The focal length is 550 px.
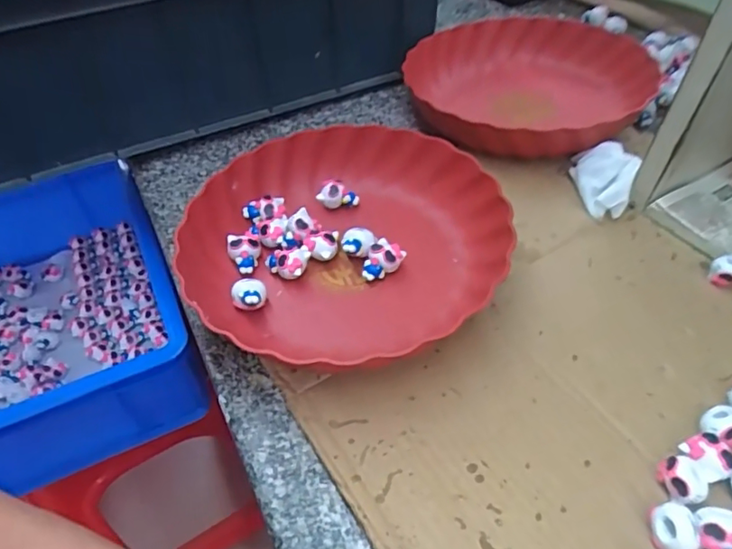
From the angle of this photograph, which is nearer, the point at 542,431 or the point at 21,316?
the point at 542,431

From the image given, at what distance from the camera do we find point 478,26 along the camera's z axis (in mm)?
608

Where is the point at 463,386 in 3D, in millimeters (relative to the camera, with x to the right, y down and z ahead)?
(65, 75, 369)

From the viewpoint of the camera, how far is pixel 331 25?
534 mm

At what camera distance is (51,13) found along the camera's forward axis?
0.44 m

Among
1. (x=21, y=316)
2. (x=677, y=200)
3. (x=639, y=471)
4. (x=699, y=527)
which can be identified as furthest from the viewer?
(x=21, y=316)

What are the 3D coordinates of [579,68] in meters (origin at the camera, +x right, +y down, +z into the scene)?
(0.234, -0.225, 0.604)

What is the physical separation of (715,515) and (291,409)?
25.1cm

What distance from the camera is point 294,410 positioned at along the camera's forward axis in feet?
1.21

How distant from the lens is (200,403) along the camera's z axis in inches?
25.65

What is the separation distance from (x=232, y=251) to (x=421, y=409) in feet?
0.64

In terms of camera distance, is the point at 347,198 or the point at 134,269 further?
the point at 134,269

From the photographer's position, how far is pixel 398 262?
1.395 ft

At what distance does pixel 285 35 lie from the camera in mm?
534

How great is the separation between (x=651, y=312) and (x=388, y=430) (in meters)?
0.21

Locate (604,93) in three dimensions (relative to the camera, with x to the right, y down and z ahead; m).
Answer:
(0.251, -0.190, 0.581)

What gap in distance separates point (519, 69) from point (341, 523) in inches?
20.62

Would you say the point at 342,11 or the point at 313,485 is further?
the point at 342,11

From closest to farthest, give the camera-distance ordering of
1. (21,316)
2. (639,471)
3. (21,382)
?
(639,471)
(21,382)
(21,316)

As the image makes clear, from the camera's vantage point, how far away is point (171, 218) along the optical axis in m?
0.51

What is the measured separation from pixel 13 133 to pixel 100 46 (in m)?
0.11

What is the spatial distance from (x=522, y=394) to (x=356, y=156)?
9.84 inches

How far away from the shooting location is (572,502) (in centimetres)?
31.7
